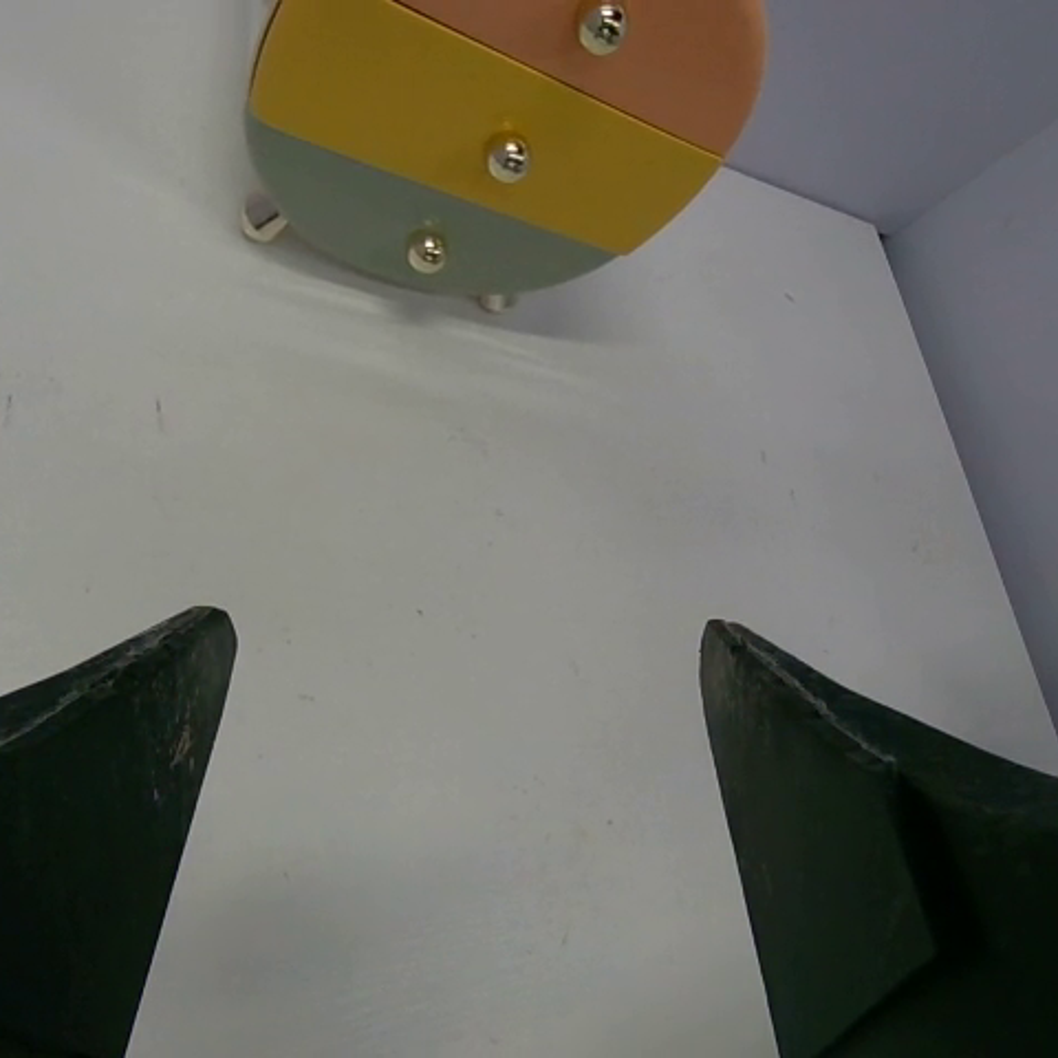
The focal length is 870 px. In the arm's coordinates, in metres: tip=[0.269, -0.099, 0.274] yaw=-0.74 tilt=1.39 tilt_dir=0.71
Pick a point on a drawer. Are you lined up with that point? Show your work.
Drawer: at (360, 78)
Going straight down, the gripper lands at: (139, 827)
Error right in the image ≈ 0.004 m
Error up in the image ≈ 0.280 m
Image right, in the arm's axes = (cos(yaw), sin(yaw)) = (cos(-0.74), sin(-0.74)) = (0.738, -0.674)
Image up, in the arm's axes = (-sin(yaw), cos(yaw)) = (0.674, 0.738)
Move = error right × image right + error up × image up = 0.004 × (0.738, -0.674) + 0.280 × (0.674, 0.738) = (0.192, 0.204) m
Goal = tip + move = (0.269, -0.099) + (0.192, 0.204) = (0.461, 0.105) m
Distance to move = √(0.192² + 0.204²) = 0.280 m
Lined up (within 0.02 m)? 0.280 ≥ 0.02, so no
